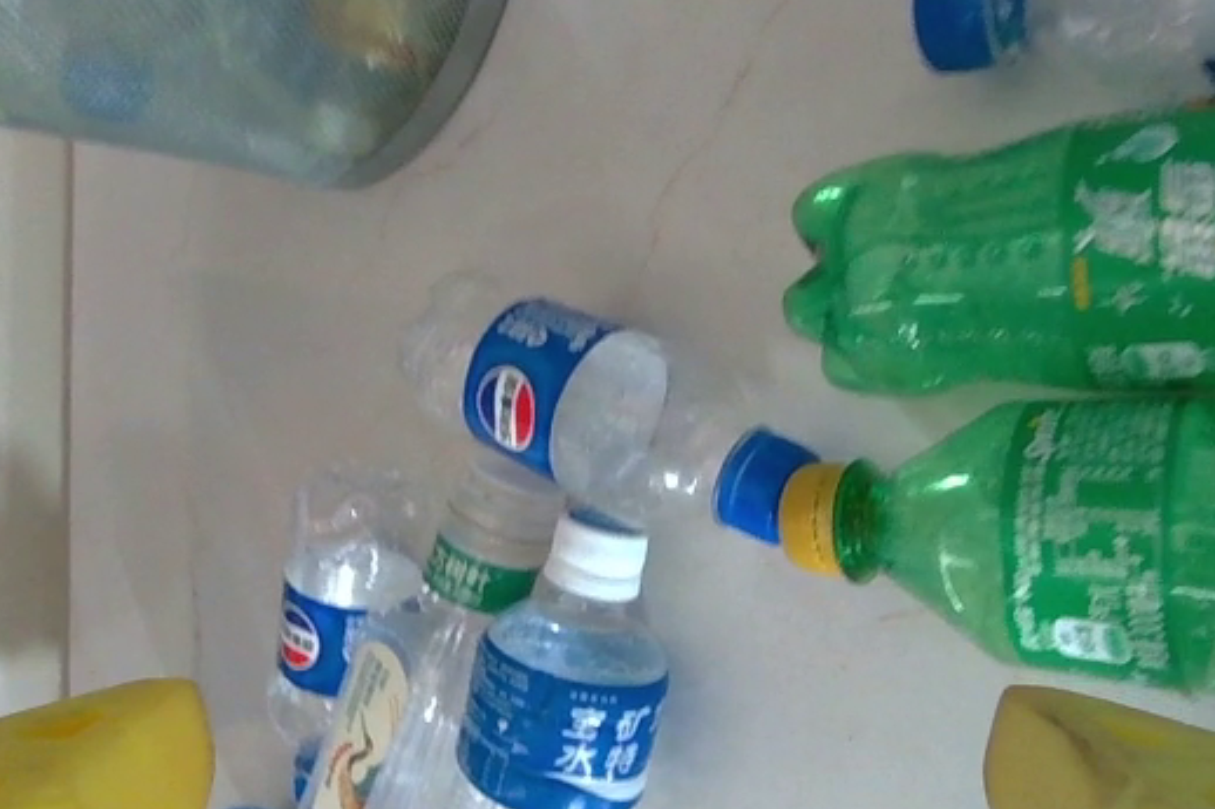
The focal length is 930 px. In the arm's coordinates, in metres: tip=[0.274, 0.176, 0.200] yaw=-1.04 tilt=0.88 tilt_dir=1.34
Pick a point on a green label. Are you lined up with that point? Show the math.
Green label: pixel (1089, 463)
Going straight down, the gripper lands at: (1006, 606)
Gap right in the image: about 0.016 m
Gap up in the image: about 0.030 m
Image right, in the arm's axes = (cos(yaw), sin(yaw)) = (cos(-1.04), sin(-1.04)) = (0.506, -0.862)
Image up, in the arm's axes = (-sin(yaw), cos(yaw)) = (0.862, 0.506)
Move = gap right * image right + gap up * image up = 0.016 * (0.506, -0.862) + 0.030 * (0.862, 0.506) = (0.034, 0.001) m
New position = tip + move = (0.274, 0.176) + (0.034, 0.001) = (0.308, 0.177) m
Length of the move = sqrt(0.034^2 + 0.001^2) = 0.034 m
Lined up (within 0.02 m)? 0.034 >= 0.02, so no
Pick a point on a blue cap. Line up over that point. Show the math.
Blue cap: pixel (765, 458)
Going straight down, the gripper lands at: (1006, 606)
Gap right in the image: about -0.070 m
Gap up in the image: about 0.033 m
Image right, in the arm's axes = (cos(yaw), sin(yaw)) = (cos(-1.04), sin(-1.04)) = (0.506, -0.862)
Image up, in the arm's axes = (-sin(yaw), cos(yaw)) = (0.862, 0.506)
Move = gap right * image right + gap up * image up = -0.070 * (0.506, -0.862) + 0.033 * (0.862, 0.506) = (-0.007, 0.077) m
New position = tip + move = (0.274, 0.176) + (-0.007, 0.077) = (0.267, 0.253) m
Length of the move = sqrt((-0.007)^2 + 0.077^2) = 0.077 m
Already lined up (within 0.02 m)? 0.077 >= 0.02, so no
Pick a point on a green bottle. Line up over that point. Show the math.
Green bottle: pixel (1145, 247)
Going straight down, the gripper lands at: (1006, 606)
Gap right in the image: about 0.030 m
Gap up in the image: about 0.071 m
Image right, in the arm's axes = (cos(yaw), sin(yaw)) = (cos(-1.04), sin(-1.04)) = (0.506, -0.862)
Image up, in the arm's axes = (-sin(yaw), cos(yaw)) = (0.862, 0.506)
Move = gap right * image right + gap up * image up = 0.030 * (0.506, -0.862) + 0.071 * (0.862, 0.506) = (0.076, 0.010) m
New position = tip + move = (0.274, 0.176) + (0.076, 0.010) = (0.350, 0.186) m
Length of the move = sqrt(0.076^2 + 0.010^2) = 0.077 m
Already lined up (within 0.02 m)? 0.077 >= 0.02, so no
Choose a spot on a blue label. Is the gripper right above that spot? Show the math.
Blue label: pixel (557, 749)
Going straight down, the gripper lands at: (1006, 606)
Gap right in the image: about -0.130 m
Gap up in the image: about -0.054 m
Image right, in the arm's axes = (cos(yaw), sin(yaw)) = (cos(-1.04), sin(-1.04)) = (0.506, -0.862)
Image up, in the arm's axes = (-sin(yaw), cos(yaw)) = (0.862, 0.506)
Move = gap right * image right + gap up * image up = -0.130 * (0.506, -0.862) + (-0.054) * (0.862, 0.506) = (-0.112, 0.085) m
New position = tip + move = (0.274, 0.176) + (-0.112, 0.085) = (0.162, 0.261) m
Length of the move = sqrt((-0.112)^2 + 0.085^2) = 0.141 m
Lined up (within 0.02 m)? 0.141 >= 0.02, so no
